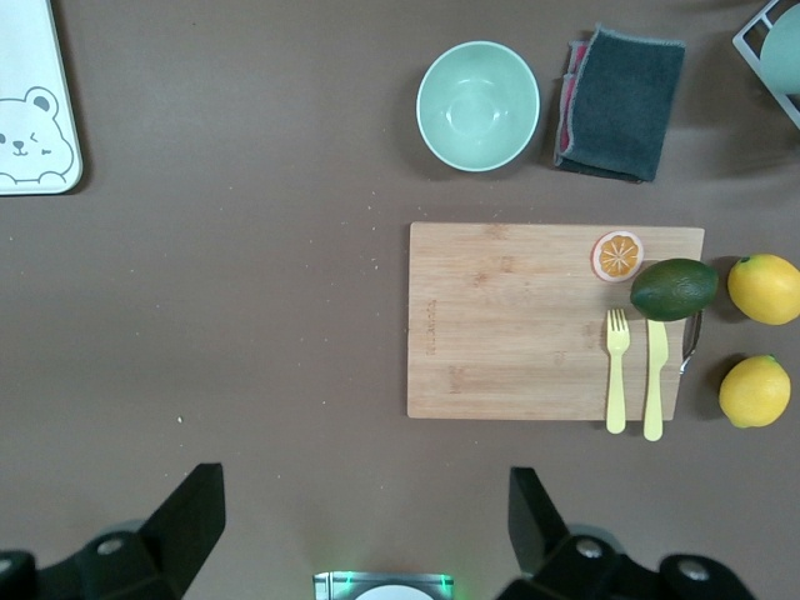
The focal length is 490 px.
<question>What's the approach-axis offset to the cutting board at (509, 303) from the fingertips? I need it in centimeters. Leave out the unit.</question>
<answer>39.5</answer>
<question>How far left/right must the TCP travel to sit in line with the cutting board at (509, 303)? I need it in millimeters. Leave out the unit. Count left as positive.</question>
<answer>-136</answer>
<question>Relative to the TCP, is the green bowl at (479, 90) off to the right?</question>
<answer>Yep</answer>
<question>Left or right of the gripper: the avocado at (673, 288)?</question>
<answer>right</answer>
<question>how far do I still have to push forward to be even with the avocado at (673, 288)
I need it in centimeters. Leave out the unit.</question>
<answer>33.3</answer>
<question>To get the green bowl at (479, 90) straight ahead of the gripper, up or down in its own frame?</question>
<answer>up</answer>
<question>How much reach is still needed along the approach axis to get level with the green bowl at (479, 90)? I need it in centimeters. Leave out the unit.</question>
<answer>36.3</answer>
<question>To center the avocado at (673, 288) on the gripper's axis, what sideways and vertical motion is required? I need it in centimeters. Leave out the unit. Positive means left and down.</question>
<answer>-29.1, -3.6</answer>
